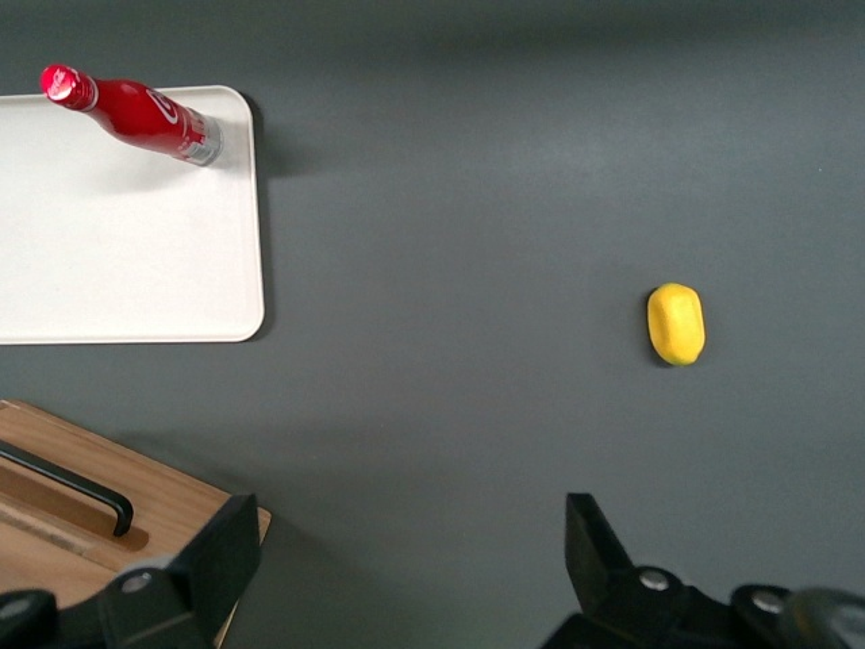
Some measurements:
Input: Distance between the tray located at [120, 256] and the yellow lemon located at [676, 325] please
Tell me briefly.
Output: Somewhere around 0.575 meters.
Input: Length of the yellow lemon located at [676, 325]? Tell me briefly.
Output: Looks like 0.081 meters.
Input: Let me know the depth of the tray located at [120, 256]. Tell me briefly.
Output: 0.556 meters or so.
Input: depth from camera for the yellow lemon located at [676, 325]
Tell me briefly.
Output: Estimated at 0.491 meters.
